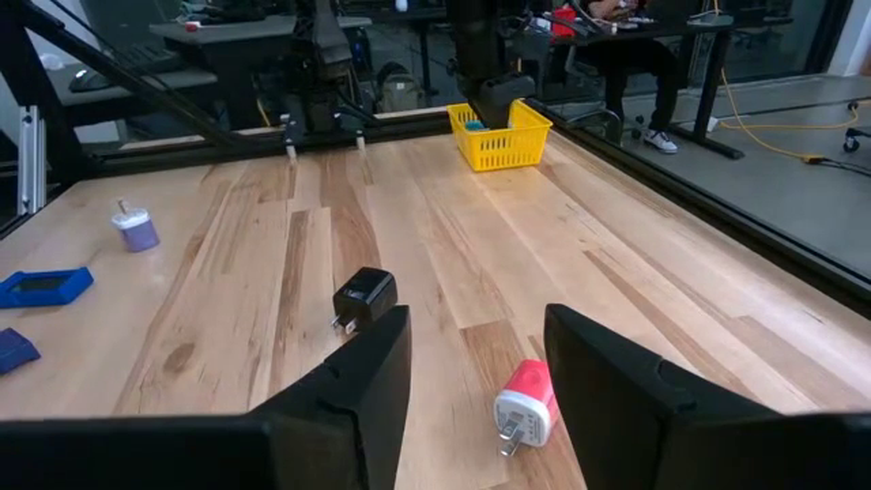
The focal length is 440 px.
| fingertip-nearest of the red-and-white plug at pixel [524, 407], the black plug at pixel [364, 298] | the red-and-white plug |
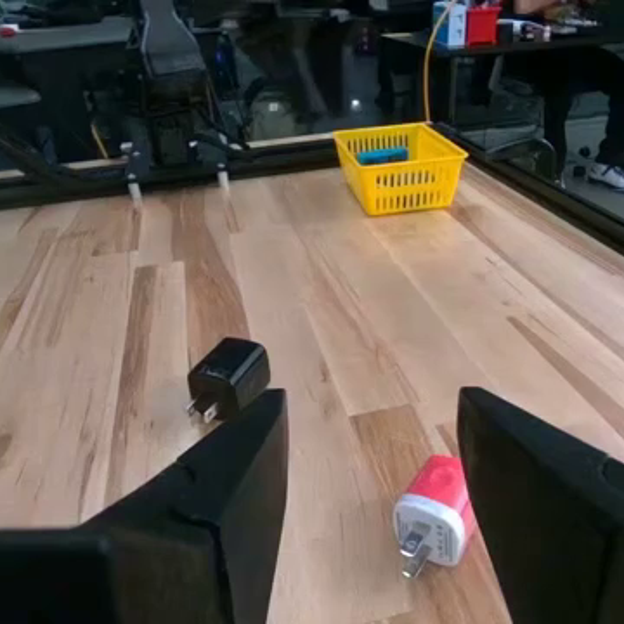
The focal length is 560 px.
| fingertip-nearest of the red-white plug at pixel [432, 513], the black plug at pixel [227, 378] | the red-white plug |
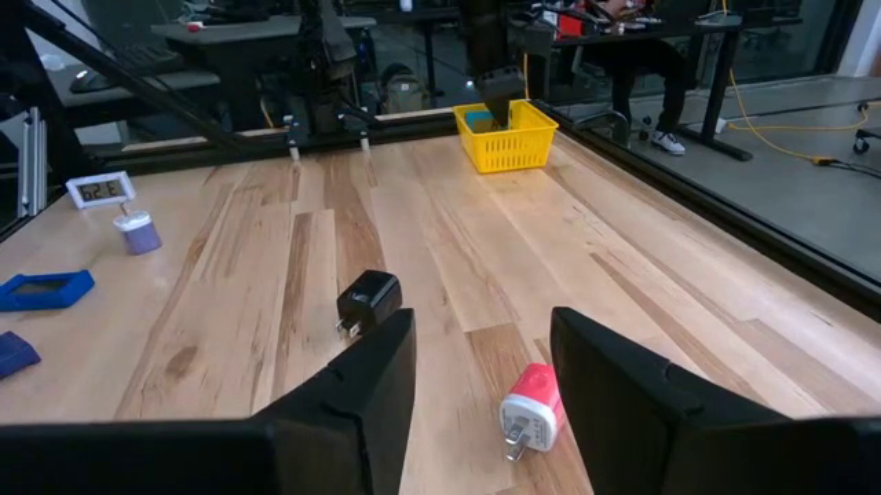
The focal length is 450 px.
| fingertip-nearest of the black adapter, the red-and-white plug | the red-and-white plug |
